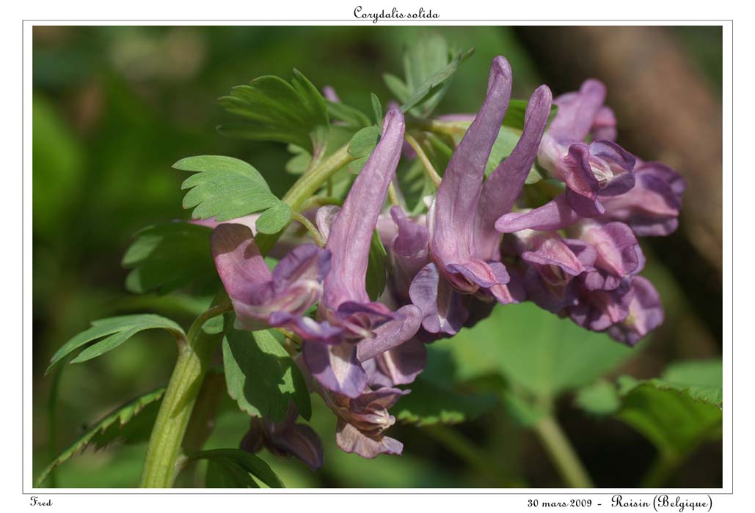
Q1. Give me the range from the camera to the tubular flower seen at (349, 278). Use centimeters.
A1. 8 centimeters

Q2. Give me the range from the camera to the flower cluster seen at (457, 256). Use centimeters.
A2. 9 centimeters

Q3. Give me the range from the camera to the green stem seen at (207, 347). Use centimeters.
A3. 9 centimeters

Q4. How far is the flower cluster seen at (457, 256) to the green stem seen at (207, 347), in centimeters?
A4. 2 centimeters

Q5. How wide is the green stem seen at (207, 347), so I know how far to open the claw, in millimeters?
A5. 2 millimeters

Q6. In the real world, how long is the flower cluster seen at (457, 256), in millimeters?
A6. 39 millimeters

